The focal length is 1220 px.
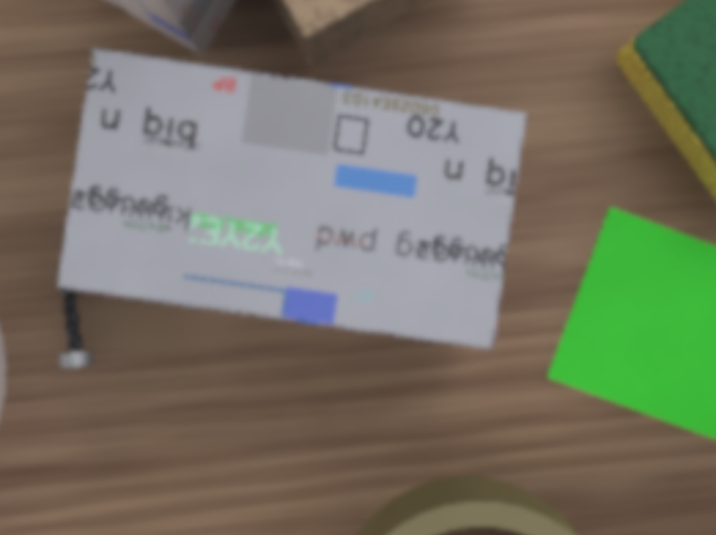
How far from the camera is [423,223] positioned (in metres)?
0.343

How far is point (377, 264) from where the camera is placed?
0.343 meters

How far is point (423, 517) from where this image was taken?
0.371 metres

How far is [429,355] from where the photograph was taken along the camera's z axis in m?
0.419

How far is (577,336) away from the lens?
41.7 centimetres
